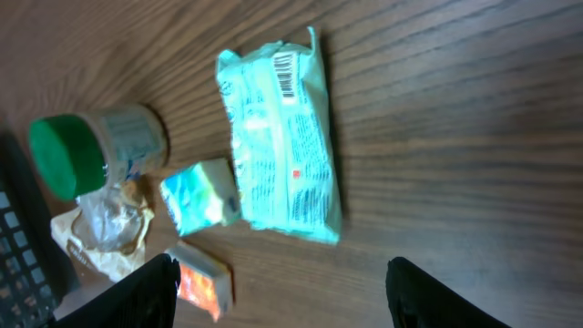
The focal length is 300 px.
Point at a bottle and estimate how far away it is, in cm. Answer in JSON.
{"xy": [100, 147], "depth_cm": 22.6}
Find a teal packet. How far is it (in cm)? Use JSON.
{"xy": [271, 80], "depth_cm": 16.9}
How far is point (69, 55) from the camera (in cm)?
33.2
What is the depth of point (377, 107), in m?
0.16
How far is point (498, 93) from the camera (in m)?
0.13
